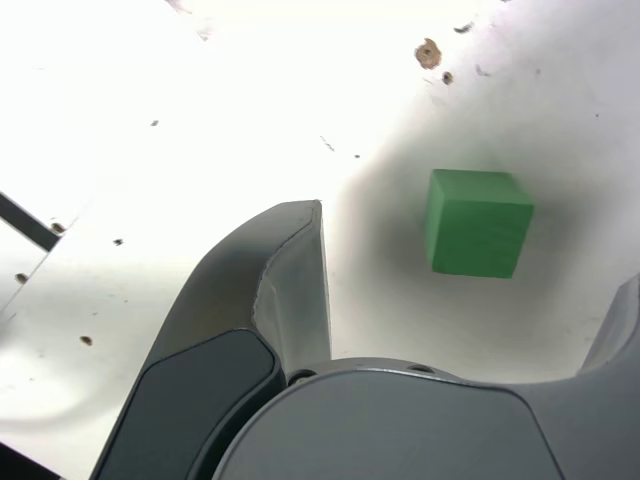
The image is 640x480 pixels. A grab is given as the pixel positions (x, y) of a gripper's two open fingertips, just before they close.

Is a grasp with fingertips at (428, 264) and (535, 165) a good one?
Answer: Yes

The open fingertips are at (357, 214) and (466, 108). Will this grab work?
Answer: No

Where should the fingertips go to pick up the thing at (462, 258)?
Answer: [[383, 194], [554, 216]]

